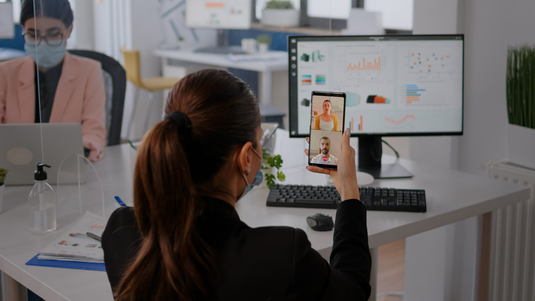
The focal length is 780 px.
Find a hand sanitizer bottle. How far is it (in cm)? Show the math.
Location: (41, 203)
Opposite edges: (40, 163), (43, 233)
Span in pixels = sqrt((43 - 40)^2 + (233 - 163)^2) = 70 px
True span: about 17.6 cm
Distance = focal length * true span / span in pixels = 780 * 17.6 / 70 = 196.1 cm
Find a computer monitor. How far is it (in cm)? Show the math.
Location: (381, 87)
Opposite edges: (289, 79), (461, 95)
Span in pixels = sqrt((461 - 289)^2 + (95 - 79)^2) = 173 px
True span: about 52.3 cm
Distance = focal length * true span / span in pixels = 780 * 52.3 / 173 = 235.8 cm
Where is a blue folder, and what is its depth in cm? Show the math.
Location: (65, 264)
Opposite edges: (26, 262), (105, 267)
Span in pixels = sqrt((105 - 26)^2 + (267 - 262)^2) = 79 px
True span: about 18.2 cm
Distance = focal length * true span / span in pixels = 780 * 18.2 / 79 = 179.7 cm
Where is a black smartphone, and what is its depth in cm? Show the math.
Location: (326, 128)
Opposite edges: (323, 167), (329, 92)
Span in pixels = sqrt((329 - 323)^2 + (167 - 92)^2) = 75 px
True span: about 17.9 cm
Distance = focal length * true span / span in pixels = 780 * 17.9 / 75 = 186.2 cm
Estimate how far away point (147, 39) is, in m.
2.53
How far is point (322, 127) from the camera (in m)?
1.86
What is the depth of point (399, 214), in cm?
207.2
